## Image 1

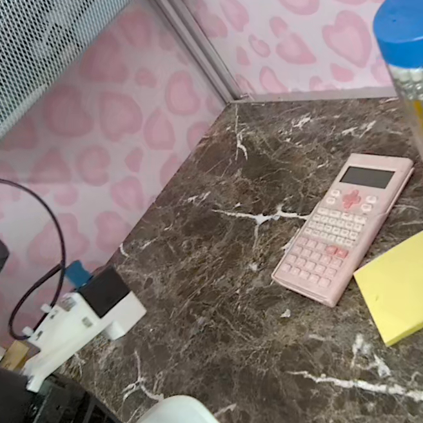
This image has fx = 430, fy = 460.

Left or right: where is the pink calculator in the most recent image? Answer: Right.
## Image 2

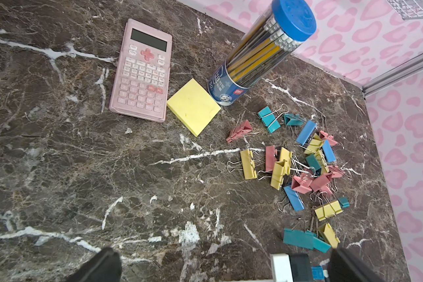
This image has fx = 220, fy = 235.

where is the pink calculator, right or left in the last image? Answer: Left.
